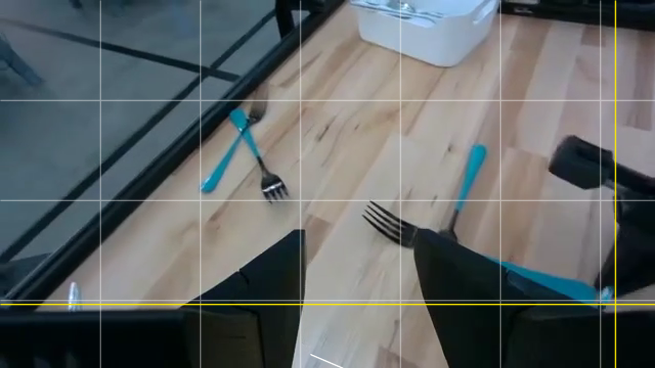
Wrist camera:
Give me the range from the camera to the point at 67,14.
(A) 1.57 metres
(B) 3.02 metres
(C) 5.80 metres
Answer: B
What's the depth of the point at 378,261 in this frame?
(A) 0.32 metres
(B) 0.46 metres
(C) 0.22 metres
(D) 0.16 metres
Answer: A
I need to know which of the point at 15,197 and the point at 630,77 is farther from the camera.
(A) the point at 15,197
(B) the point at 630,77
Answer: A
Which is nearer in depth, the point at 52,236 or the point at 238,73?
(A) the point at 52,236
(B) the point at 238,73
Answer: A
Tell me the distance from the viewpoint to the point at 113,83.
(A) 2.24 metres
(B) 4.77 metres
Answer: A
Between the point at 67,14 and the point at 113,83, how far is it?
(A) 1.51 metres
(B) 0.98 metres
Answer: A
